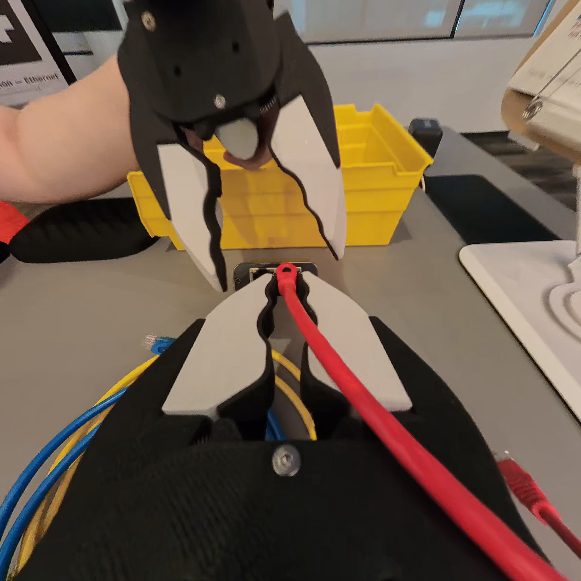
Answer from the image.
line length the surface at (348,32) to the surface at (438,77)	914 millimetres
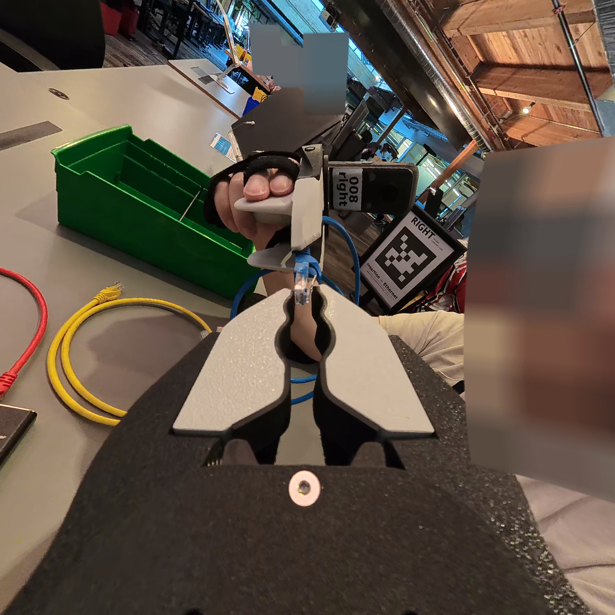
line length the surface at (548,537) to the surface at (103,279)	589 millimetres
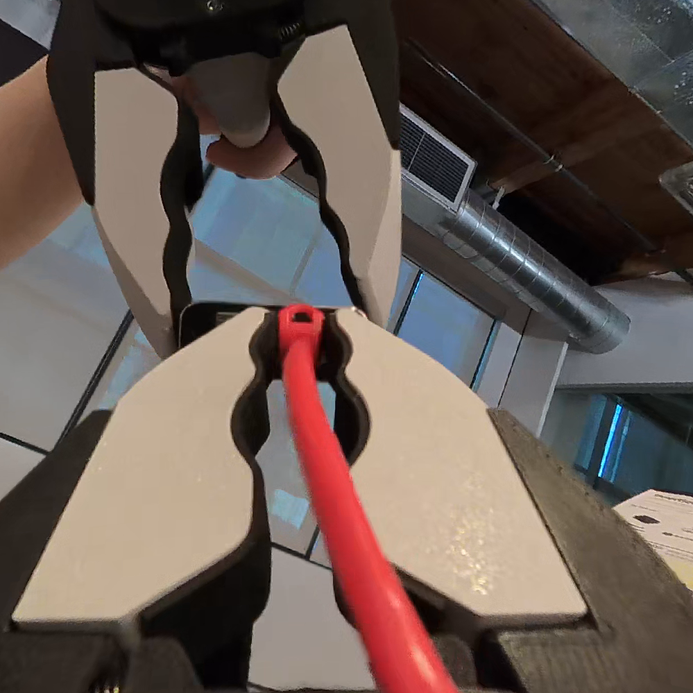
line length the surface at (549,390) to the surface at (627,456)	1542 millimetres
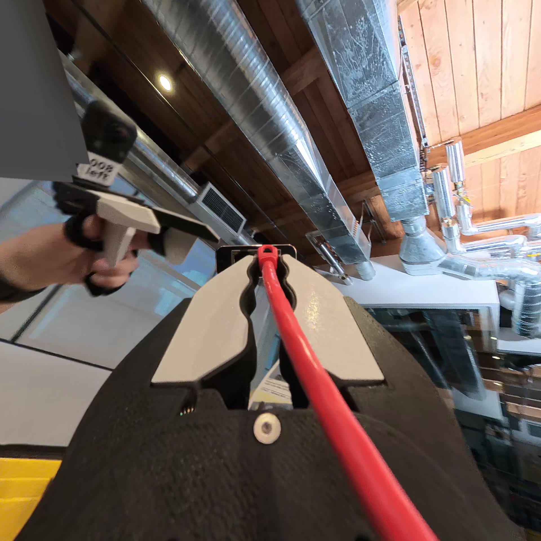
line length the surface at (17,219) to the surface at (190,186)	1608 millimetres
